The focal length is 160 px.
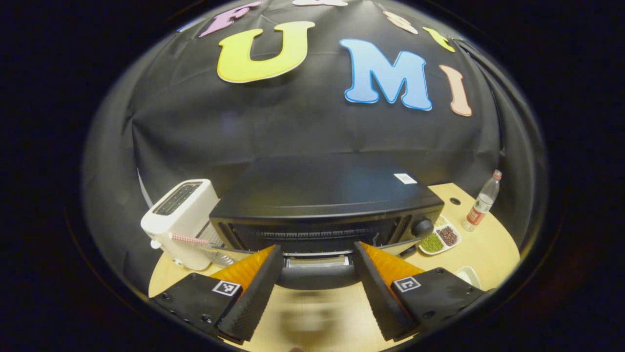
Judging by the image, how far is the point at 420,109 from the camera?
0.407 m

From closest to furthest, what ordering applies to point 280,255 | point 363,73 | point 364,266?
1. point 364,266
2. point 280,255
3. point 363,73

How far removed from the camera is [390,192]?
207 millimetres

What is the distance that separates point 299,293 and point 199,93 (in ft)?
2.240

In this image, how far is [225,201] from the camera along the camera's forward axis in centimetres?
20.3

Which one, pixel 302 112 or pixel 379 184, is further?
pixel 302 112

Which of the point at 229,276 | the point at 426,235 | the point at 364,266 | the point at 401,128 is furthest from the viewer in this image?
the point at 401,128

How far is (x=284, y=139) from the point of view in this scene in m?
0.459

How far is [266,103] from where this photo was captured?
0.399 metres

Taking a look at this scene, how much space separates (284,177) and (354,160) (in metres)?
0.166

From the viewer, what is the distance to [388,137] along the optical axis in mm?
461

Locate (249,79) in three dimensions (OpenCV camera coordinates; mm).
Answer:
(-190, -334, 350)

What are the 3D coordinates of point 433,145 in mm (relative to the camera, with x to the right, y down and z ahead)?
(473, -148, 466)

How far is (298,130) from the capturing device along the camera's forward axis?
1.471 ft

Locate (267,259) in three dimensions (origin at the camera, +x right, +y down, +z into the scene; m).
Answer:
(-0.039, 0.078, 0.112)

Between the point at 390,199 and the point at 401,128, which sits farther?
the point at 401,128

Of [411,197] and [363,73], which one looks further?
[363,73]

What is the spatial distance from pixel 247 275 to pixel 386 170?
0.289 m

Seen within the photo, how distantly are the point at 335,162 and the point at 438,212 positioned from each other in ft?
0.769

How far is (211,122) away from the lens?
403mm

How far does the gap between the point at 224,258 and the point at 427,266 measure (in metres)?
0.443

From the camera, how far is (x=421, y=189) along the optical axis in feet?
0.670

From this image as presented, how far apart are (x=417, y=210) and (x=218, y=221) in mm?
271
